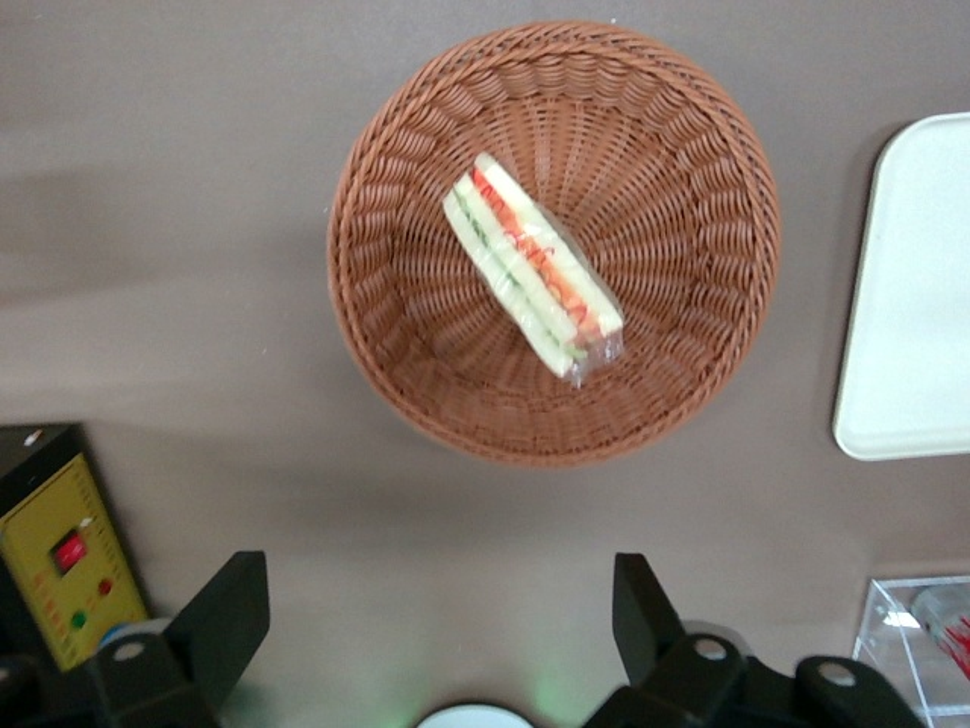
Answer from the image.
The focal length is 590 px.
### Does the basket surpass 530 millimetres in width? Answer yes or no.
No

### Which lies at the greater depth: the sandwich or the basket?
The basket

### Edge to edge, how wide is the sandwich (mm)? Roughly is fine. Spell it out.
Fifty-four millimetres

### If you measured straight from the sandwich seen at [529, 267] to the basket seen at [381, 304] with a ruler, what would you get (mm)? Roughly is fine. Spell it out.
One hundred twenty-eight millimetres

